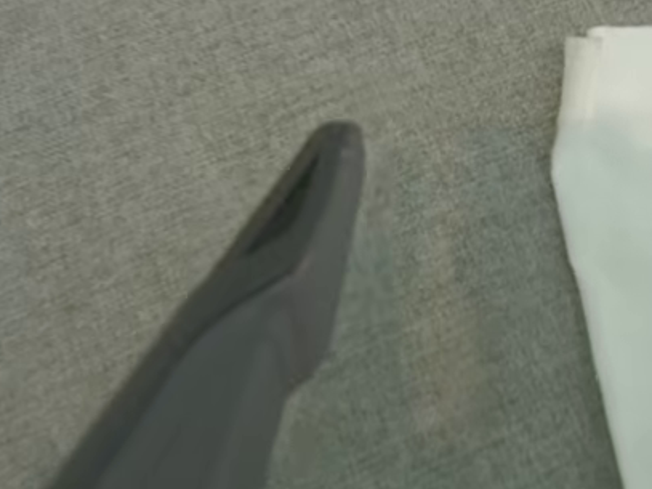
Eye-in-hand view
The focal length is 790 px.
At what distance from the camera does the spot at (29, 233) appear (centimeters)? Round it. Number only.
16

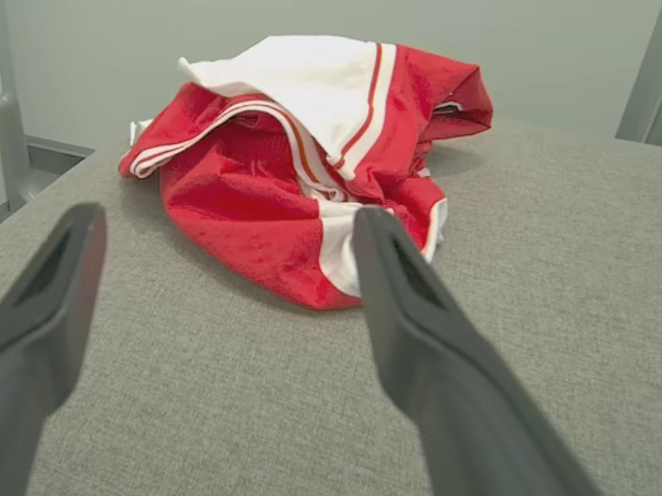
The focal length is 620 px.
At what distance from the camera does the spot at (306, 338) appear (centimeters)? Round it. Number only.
30

